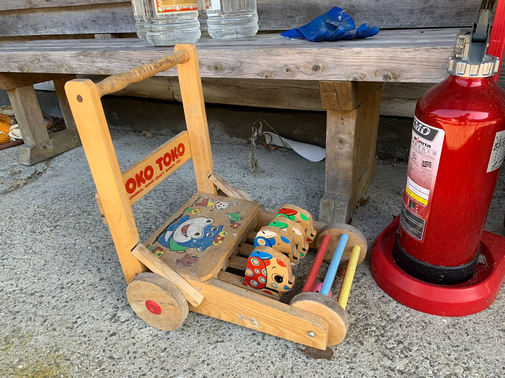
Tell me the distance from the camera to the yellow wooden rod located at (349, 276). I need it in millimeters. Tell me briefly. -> Estimated at 829 millimeters.
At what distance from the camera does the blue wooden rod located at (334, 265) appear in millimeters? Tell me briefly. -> I'd say 841 millimeters.
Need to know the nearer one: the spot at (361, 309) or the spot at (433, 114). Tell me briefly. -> Going with the spot at (433, 114).
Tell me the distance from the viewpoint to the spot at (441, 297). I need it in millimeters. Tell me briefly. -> Somewhere near 818 millimeters.
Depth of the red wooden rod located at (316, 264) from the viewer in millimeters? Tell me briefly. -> Roughly 840 millimeters.
